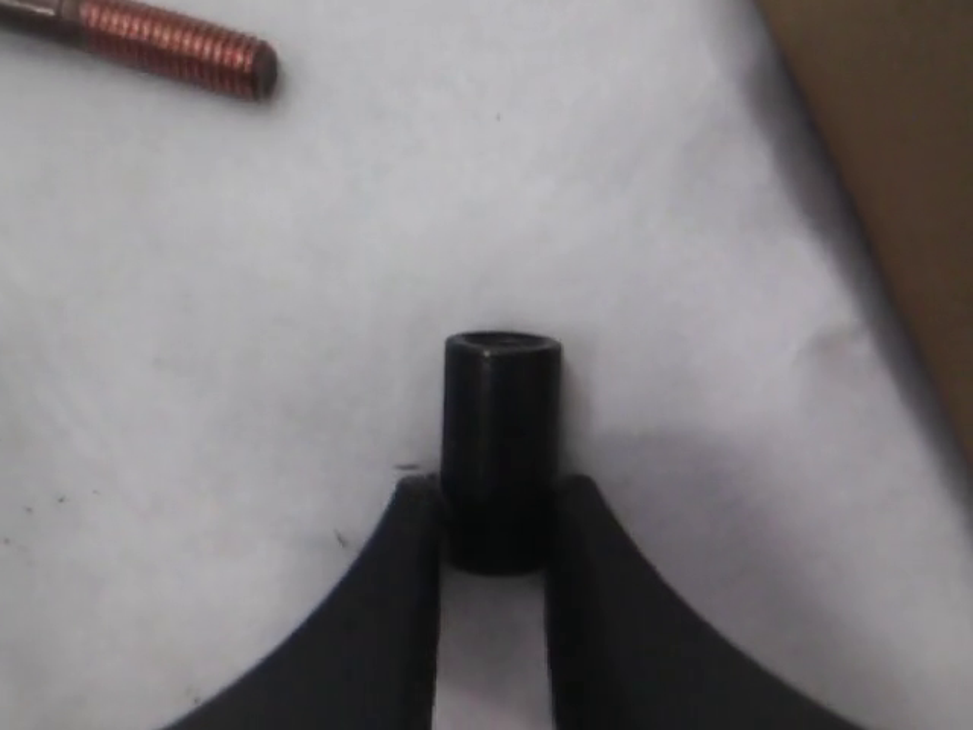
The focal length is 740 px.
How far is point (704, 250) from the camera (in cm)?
11.9
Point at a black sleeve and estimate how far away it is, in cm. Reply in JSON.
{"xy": [502, 426], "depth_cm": 10.8}
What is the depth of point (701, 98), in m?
0.115
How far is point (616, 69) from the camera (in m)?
0.115
